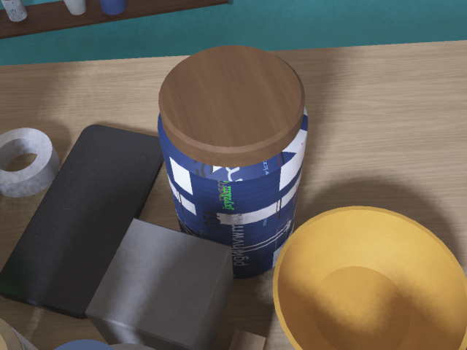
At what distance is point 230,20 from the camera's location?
1866 mm

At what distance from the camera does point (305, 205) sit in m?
0.377

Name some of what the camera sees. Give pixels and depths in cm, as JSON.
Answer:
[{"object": "cube", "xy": [163, 289], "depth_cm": 27.7}, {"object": "phone", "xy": [82, 220], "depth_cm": 36.5}]

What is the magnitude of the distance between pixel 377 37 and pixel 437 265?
5.300ft

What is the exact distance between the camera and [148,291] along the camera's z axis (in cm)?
27.7

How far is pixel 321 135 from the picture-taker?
1.361 feet

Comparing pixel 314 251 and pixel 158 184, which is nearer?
pixel 314 251

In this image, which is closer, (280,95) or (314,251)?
(280,95)

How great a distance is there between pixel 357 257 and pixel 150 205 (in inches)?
6.08

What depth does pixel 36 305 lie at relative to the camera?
333 millimetres

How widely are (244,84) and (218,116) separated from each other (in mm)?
24

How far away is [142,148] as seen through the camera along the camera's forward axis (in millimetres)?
402

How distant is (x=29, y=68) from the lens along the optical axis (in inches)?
18.48

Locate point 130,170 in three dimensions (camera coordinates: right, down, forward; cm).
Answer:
(-7.8, -0.3, 38.9)

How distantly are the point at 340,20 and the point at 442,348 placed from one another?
1716 millimetres

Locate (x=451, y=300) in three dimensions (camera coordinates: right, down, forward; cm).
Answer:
(13.2, 7.6, 30.7)

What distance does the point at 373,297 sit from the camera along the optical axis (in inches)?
13.06

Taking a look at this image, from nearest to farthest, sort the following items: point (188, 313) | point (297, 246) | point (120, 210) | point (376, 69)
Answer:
point (188, 313) → point (297, 246) → point (120, 210) → point (376, 69)
